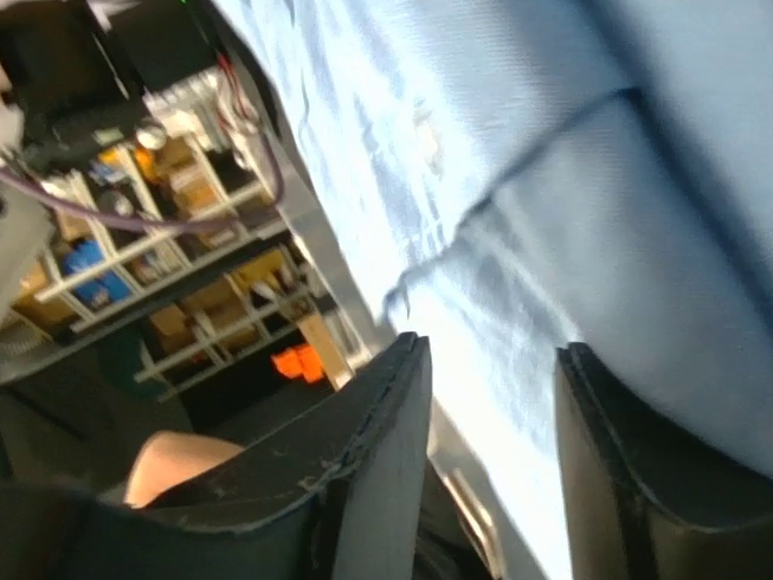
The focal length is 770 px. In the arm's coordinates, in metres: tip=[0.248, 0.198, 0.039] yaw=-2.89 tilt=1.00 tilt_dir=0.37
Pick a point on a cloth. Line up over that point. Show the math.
Cloth: pixel (740, 163)
Going straight down, the gripper lands at: (520, 335)
Error right in the image ≈ 0.021 m
Error up in the image ≈ 0.060 m
Image right, in the arm's axes = (cos(yaw), sin(yaw)) = (cos(-2.89), sin(-2.89)) = (-0.969, -0.249)
Image up, in the arm's axes = (-sin(yaw), cos(yaw)) = (0.249, -0.969)
Move = error right × image right + error up × image up = 0.021 × (-0.969, -0.249) + 0.060 × (0.249, -0.969) = (-0.005, -0.063) m
New position = tip + move = (0.248, 0.198) + (-0.005, -0.063) = (0.243, 0.135) m
Length of the move = √((-0.005)² + (-0.063)²) = 0.063 m
Lined up to begin with (within 0.02 m)? 0.063 ≥ 0.02, so no
